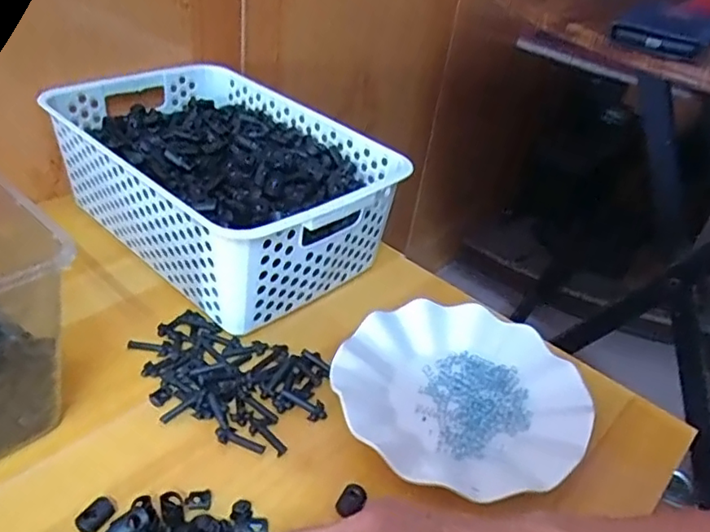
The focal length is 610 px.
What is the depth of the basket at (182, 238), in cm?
57.8
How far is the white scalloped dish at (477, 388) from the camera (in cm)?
46.1
